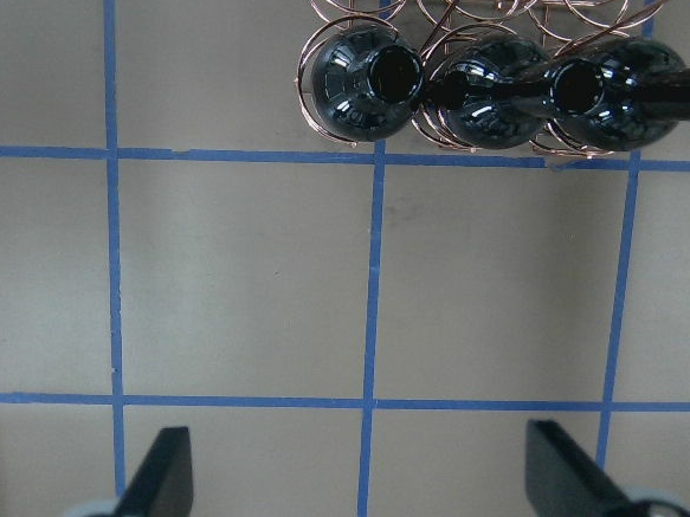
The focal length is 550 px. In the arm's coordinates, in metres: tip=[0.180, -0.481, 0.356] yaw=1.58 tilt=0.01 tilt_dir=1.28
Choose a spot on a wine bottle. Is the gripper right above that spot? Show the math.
Wine bottle: at (367, 76)
Going straight down, the gripper lands at: (325, 259)
Gap right in the image ≈ 0.014 m
Gap up in the image ≈ 0.120 m
Image right, in the arm's axes = (cos(yaw), sin(yaw)) = (cos(1.58), sin(1.58)) = (-0.009, 1.000)
Image up, in the arm's axes = (-sin(yaw), cos(yaw)) = (-1.000, -0.009)
Move = gap right × image right + gap up × image up = 0.014 × (-0.009, 1.000) + 0.120 × (-1.000, -0.009) = (-0.120, 0.013) m
Goal = tip + move = (0.180, -0.481) + (-0.120, 0.013) = (0.060, -0.468) m
Distance to move = √((-0.120)² + 0.013²) = 0.121 m
Lined up (within 0.02 m)? 0.121 ≥ 0.02, so no
